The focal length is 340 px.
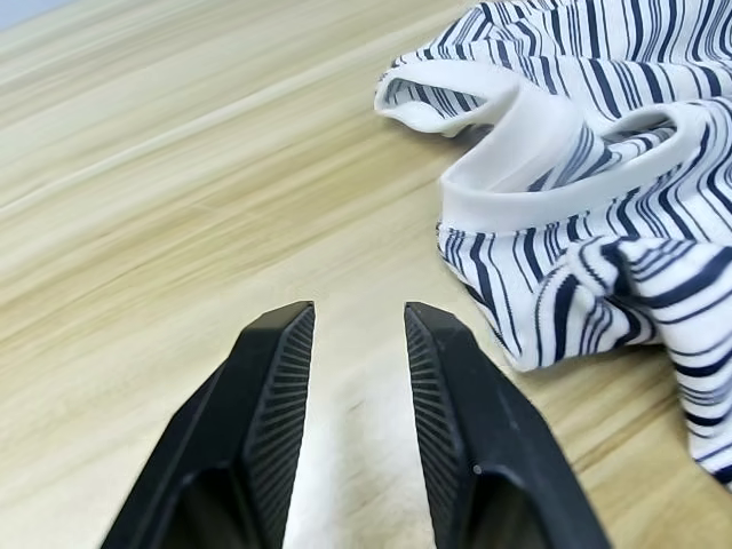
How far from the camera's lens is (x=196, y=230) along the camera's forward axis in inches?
6.66

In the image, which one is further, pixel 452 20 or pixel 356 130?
pixel 452 20

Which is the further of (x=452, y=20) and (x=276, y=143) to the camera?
(x=452, y=20)

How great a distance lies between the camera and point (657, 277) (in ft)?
0.274

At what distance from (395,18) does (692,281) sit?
0.285m

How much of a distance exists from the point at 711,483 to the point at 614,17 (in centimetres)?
21.7

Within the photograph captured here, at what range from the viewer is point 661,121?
124 mm

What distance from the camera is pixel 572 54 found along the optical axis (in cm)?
18.8

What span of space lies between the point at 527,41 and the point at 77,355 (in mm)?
268

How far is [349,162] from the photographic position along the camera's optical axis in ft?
0.588

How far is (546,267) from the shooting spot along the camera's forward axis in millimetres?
123

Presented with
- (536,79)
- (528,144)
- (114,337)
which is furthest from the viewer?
(536,79)

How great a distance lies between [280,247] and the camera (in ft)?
0.507

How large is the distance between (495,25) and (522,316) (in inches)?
7.62

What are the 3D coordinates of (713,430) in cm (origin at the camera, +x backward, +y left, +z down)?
(-8.7, -8.8, 3.5)

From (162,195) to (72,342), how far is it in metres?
0.088

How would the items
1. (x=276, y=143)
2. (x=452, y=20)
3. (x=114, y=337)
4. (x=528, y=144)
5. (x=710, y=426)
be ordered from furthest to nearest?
(x=452, y=20) → (x=276, y=143) → (x=114, y=337) → (x=528, y=144) → (x=710, y=426)

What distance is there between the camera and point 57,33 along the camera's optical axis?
40.5 cm

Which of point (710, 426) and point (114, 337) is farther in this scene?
point (114, 337)

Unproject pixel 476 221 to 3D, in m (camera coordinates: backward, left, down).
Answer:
(-0.129, -0.040, -0.027)

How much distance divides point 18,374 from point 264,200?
4.89 inches

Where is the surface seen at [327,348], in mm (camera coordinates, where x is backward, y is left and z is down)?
(-124, 15, 19)

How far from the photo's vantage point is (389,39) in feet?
0.814
